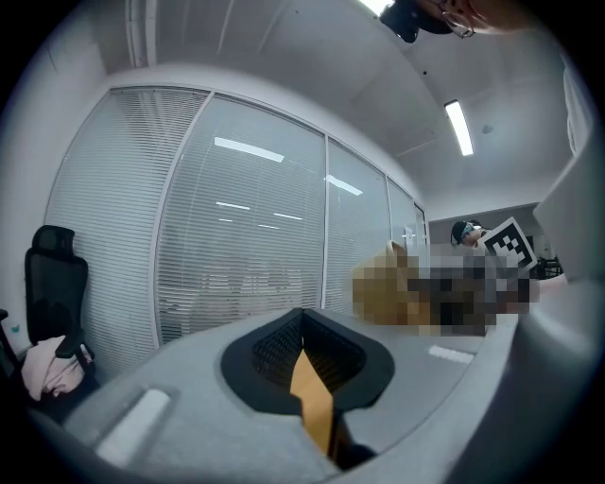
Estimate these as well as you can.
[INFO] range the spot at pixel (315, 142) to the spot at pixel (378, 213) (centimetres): 105.8
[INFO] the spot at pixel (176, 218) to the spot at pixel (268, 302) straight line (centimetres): 74.5
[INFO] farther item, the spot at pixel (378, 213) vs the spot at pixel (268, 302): spot at pixel (378, 213)
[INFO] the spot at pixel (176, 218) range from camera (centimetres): 63.8
